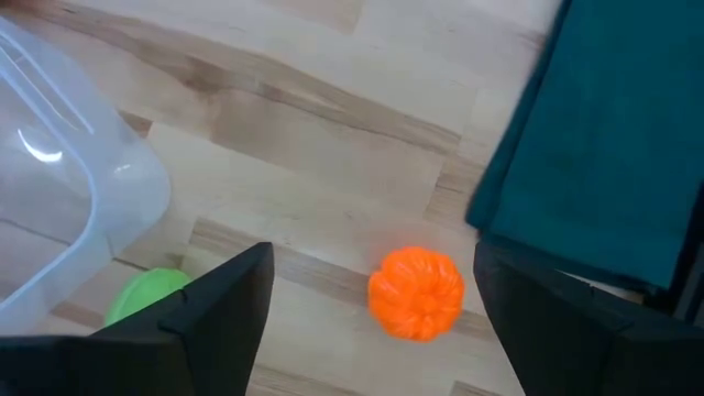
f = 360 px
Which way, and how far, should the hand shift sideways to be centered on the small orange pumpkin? 2.4 cm to the right to line up with the small orange pumpkin.
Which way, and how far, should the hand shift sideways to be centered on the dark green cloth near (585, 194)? 13.0 cm to the right to line up with the dark green cloth.
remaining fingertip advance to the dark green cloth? 10.4 cm in the pointing direction.
